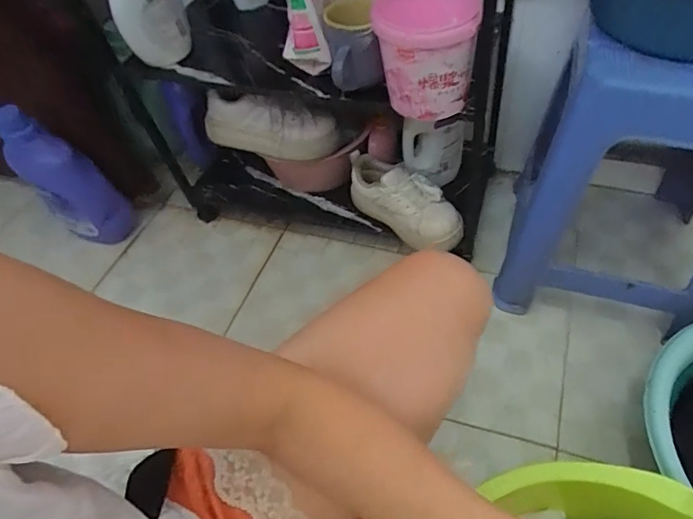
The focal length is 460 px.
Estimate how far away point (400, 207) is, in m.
0.812
